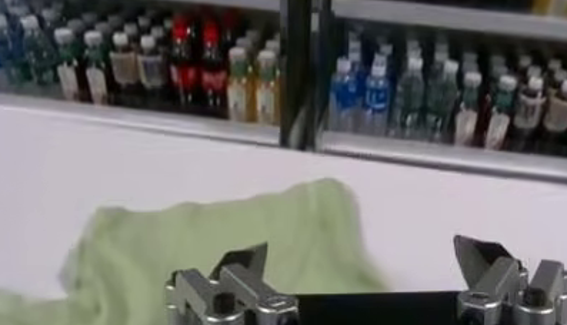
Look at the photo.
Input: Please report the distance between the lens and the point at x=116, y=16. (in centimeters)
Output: It's 130.0 cm away.
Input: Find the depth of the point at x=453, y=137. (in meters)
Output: Roughly 1.090 m from the viewpoint.
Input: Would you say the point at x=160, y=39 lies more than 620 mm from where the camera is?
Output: Yes.
